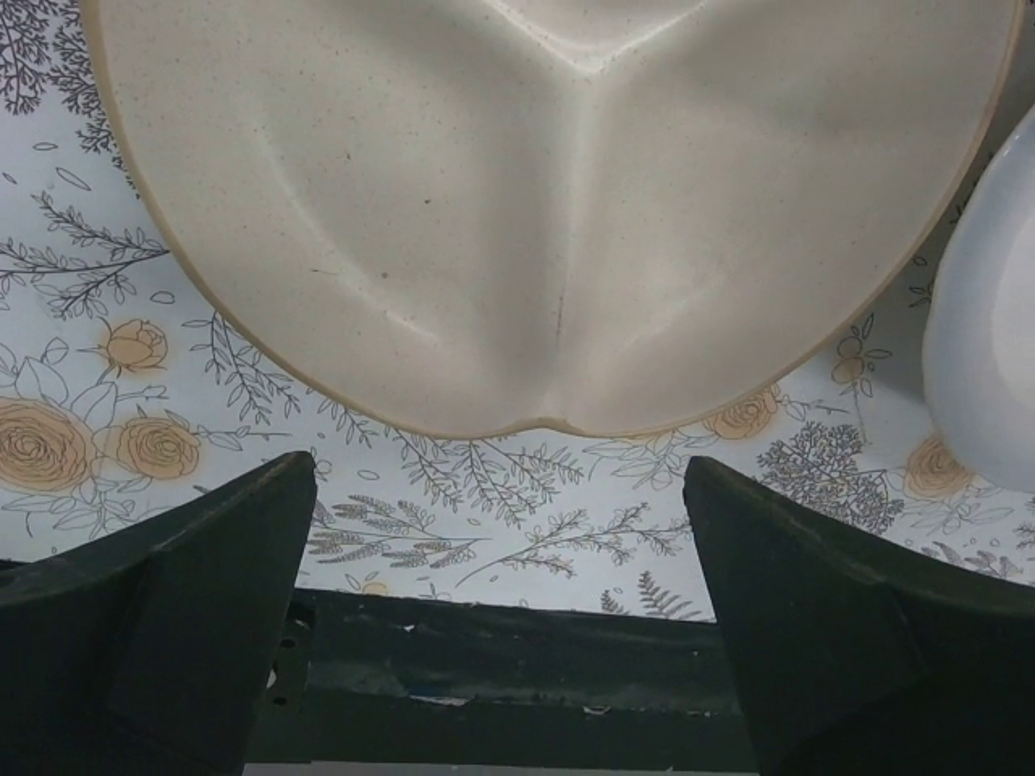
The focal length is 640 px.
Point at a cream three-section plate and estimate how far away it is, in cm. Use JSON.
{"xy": [587, 217], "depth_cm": 16.5}
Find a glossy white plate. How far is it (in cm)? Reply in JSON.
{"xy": [979, 338], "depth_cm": 19.9}
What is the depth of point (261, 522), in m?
0.117
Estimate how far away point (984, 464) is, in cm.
22.0
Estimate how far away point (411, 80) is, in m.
0.161
